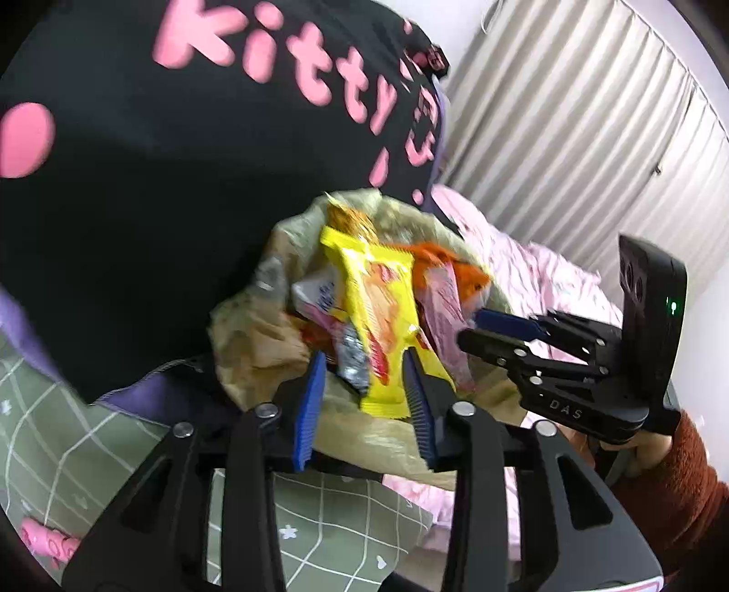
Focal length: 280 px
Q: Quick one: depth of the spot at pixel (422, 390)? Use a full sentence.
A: The spot at pixel (422, 390) sits 88 millimetres from the camera.
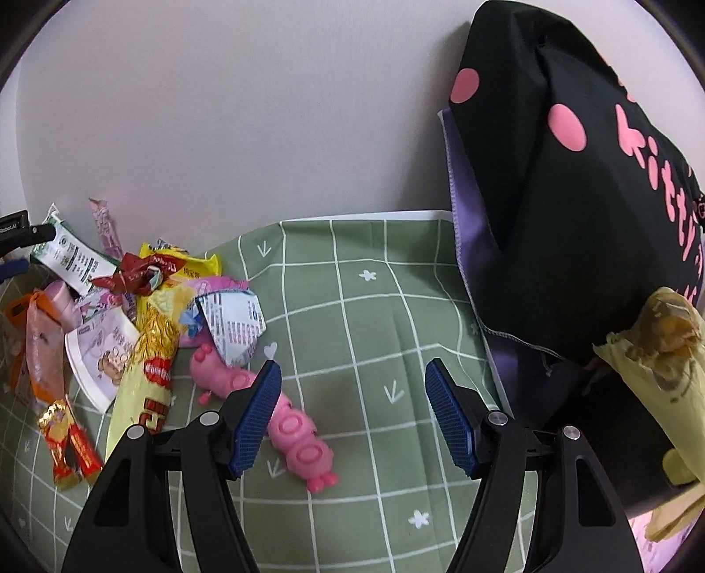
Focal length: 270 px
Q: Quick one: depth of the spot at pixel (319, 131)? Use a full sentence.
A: The spot at pixel (319, 131) sits 213 millimetres from the camera.
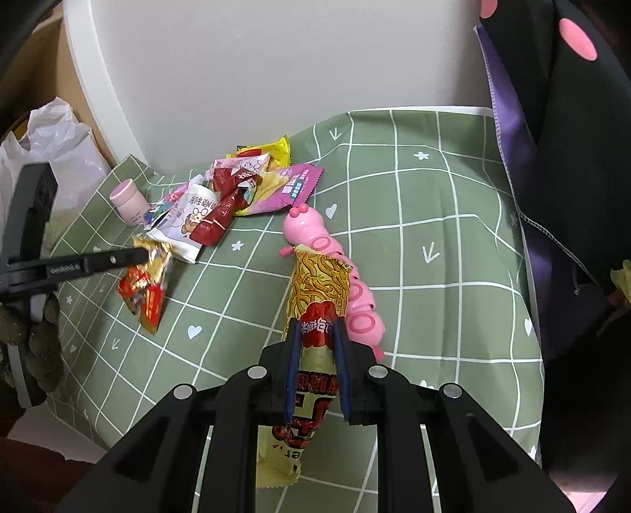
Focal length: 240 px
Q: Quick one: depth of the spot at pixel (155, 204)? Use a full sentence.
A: The spot at pixel (155, 204) sits 346 millimetres from the camera.
